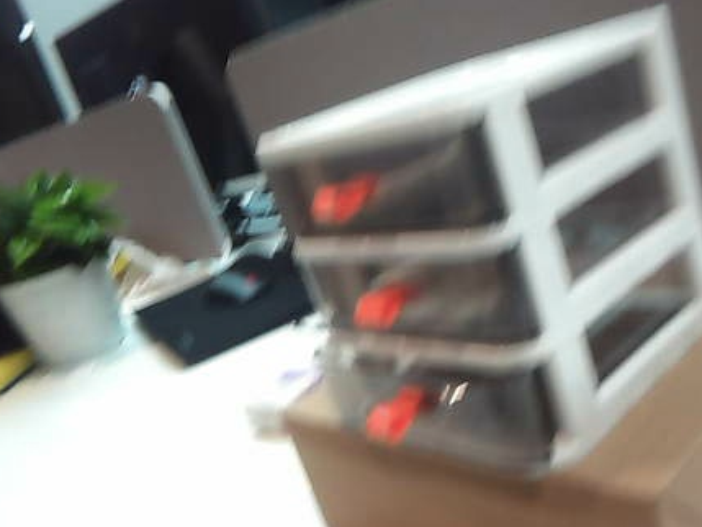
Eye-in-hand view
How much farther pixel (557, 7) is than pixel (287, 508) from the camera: 0.221 m.
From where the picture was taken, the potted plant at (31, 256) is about 1.041 m away.
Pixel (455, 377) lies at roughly 0.319 m from the camera.
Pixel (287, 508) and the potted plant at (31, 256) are 0.686 m apart.
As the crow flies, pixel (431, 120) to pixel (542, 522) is 0.174 m.
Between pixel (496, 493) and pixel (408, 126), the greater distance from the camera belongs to pixel (496, 493).
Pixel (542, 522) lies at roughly 0.309 m from the camera.
